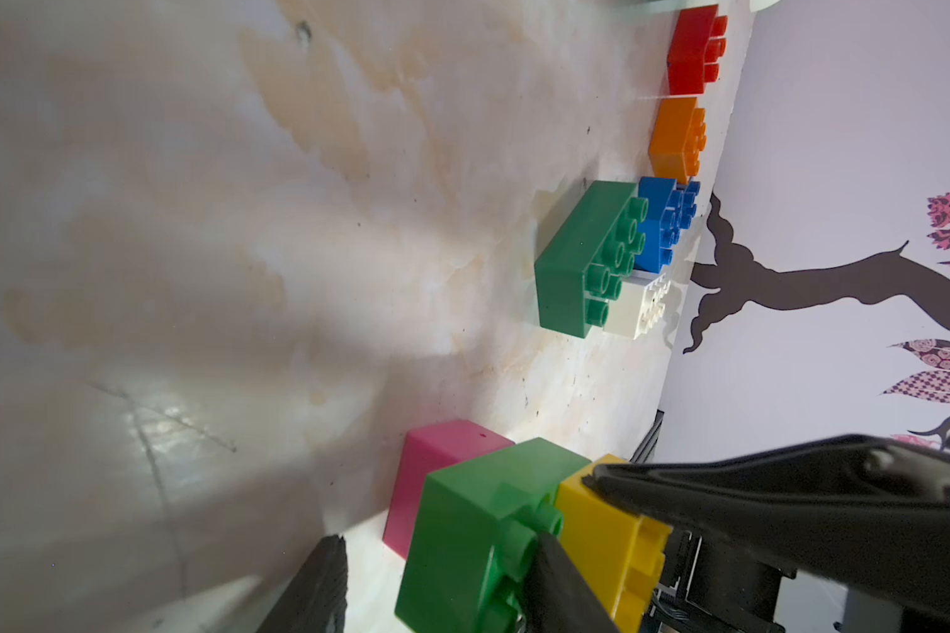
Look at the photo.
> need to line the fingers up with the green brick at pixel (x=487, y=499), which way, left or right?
right
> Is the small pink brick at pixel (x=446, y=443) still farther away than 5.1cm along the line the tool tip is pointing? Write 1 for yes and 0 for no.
0
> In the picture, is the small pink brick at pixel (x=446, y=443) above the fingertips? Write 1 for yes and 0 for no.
1
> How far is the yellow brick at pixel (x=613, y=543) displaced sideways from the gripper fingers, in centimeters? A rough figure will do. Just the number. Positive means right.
+4
